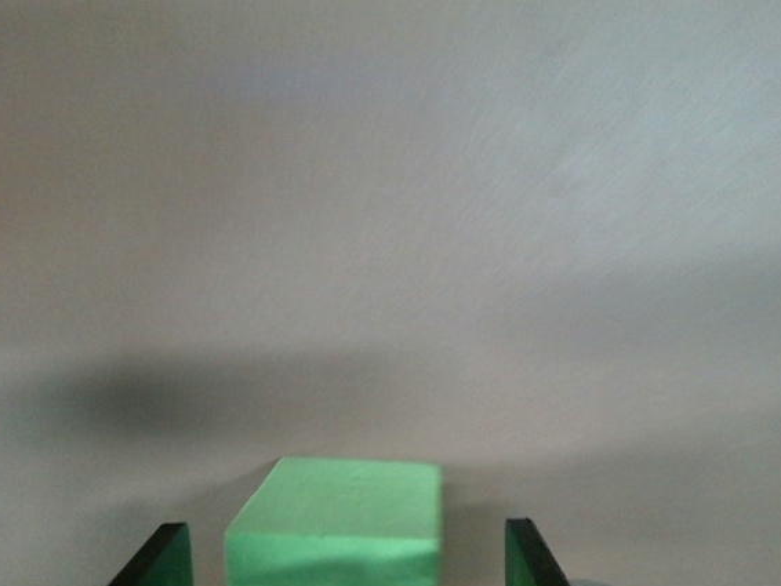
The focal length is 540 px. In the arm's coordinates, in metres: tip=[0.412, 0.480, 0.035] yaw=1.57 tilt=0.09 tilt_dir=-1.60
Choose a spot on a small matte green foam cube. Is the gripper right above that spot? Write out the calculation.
Small matte green foam cube: pixel (334, 543)
Where the gripper would land: (350, 527)
Offset right in the picture ≈ -0.001 m
Offset up in the picture ≈ 0.004 m
Picture right, in the arm's axes = (cos(yaw), sin(yaw)) = (cos(1.57), sin(1.57)) = (0.001, 1.000)
Picture up, in the arm's axes = (-sin(yaw), cos(yaw)) = (-1.000, 0.001)
Move = offset right × picture right + offset up × picture up = -0.001 × (0.001, 1.000) + 0.004 × (-1.000, 0.001) = (-0.004, -0.001) m
New position = tip + move = (0.412, 0.480) + (-0.004, -0.001) = (0.408, 0.479) m
Length of the move = √((-0.004)² + (-0.001)²) = 0.004 m
Lined up (within 0.02 m)? 0.004 < 0.02, so yes
